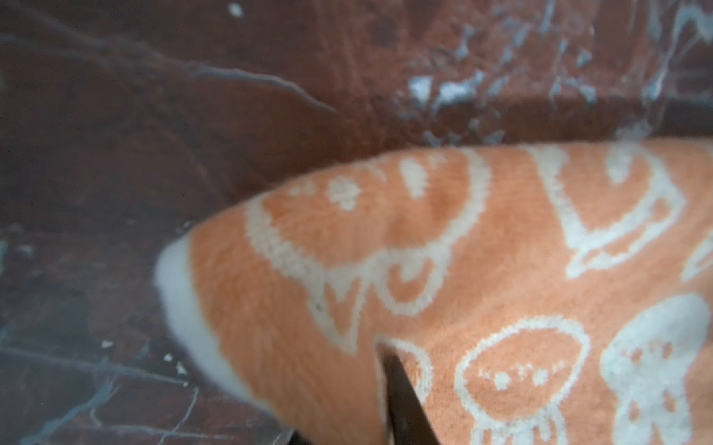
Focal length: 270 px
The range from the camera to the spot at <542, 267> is 7.5cm.
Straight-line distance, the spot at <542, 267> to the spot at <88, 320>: 12.4cm.
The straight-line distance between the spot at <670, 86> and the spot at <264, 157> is 11.9cm.
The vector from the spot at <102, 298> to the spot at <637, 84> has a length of 15.8cm.
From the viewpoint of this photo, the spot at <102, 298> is 7.2cm away.
